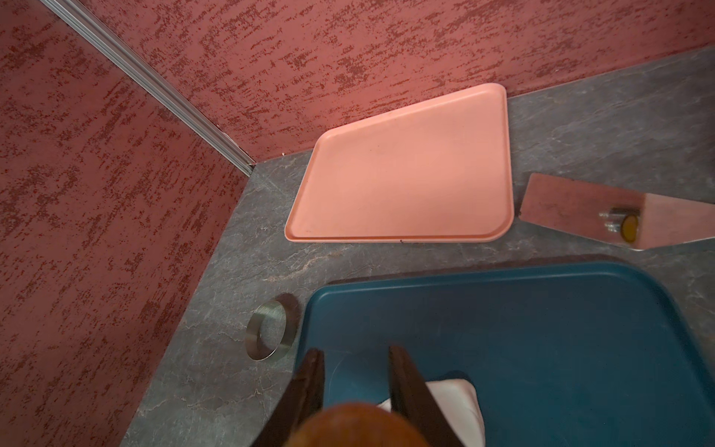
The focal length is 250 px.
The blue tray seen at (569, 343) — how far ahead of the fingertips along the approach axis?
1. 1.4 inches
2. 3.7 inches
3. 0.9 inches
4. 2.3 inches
2.
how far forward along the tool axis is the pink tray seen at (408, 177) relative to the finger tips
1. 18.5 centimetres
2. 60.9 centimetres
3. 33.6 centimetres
3.
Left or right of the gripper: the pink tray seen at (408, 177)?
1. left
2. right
2.
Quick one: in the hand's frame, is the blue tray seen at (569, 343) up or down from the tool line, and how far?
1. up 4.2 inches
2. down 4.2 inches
2.
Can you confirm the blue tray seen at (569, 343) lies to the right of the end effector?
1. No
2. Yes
2.
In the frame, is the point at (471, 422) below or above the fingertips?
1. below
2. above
1.
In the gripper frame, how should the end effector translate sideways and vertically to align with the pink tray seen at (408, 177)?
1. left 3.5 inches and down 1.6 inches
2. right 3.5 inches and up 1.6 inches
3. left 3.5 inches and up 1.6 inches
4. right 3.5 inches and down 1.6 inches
4.
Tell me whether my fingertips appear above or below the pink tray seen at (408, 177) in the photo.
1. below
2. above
1.
